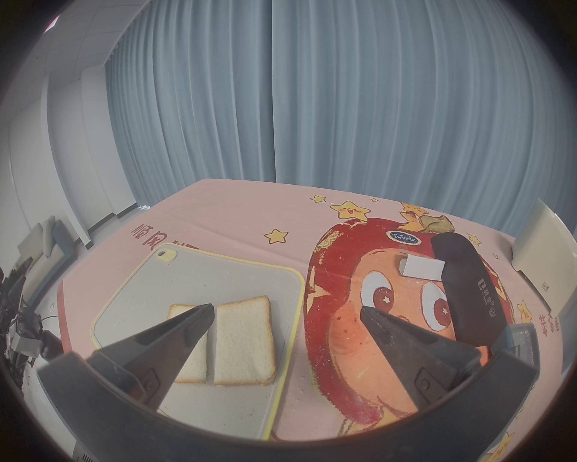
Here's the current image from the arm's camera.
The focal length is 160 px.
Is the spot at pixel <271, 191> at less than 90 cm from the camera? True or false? True.
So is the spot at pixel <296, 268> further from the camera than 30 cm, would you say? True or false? False.
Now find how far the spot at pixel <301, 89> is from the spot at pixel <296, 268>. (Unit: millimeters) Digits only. 893
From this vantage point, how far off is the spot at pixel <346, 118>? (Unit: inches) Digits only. 26.0
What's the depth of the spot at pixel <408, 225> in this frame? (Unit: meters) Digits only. 0.263
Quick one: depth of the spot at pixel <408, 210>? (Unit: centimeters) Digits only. 31.3
